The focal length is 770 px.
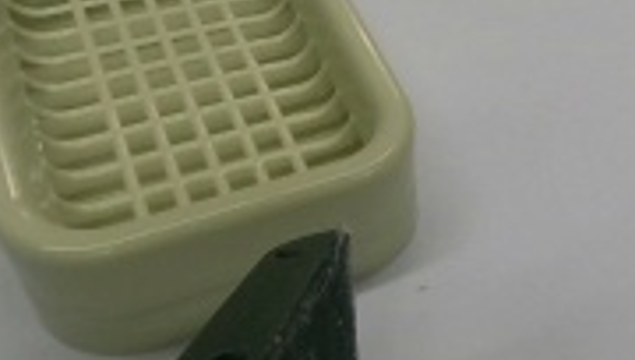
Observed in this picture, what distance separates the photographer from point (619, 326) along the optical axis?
0.17 m

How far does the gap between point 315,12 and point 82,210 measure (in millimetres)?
71

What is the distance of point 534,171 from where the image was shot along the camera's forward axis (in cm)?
19.6

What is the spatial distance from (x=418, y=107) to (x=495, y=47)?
35 millimetres

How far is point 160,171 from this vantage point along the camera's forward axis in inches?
7.24

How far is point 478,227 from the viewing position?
0.18 m

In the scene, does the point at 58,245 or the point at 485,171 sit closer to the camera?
the point at 58,245

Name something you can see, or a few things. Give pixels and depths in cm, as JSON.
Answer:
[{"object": "soap dish", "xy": [167, 104], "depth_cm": 19.7}]

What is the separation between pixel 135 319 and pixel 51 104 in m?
0.06

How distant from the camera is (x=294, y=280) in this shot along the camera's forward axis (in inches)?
3.49

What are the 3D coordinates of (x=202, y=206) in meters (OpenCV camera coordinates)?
(-0.021, 0.005, 0.158)

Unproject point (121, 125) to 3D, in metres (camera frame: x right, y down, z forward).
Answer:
(-0.043, -0.012, 0.192)

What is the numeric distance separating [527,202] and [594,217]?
1.7 cm

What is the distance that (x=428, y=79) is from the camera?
220mm

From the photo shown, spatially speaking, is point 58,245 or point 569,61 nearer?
point 58,245

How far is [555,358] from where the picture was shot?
16.1cm

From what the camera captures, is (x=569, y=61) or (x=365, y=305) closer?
(x=365, y=305)

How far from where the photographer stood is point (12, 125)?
6.76 inches
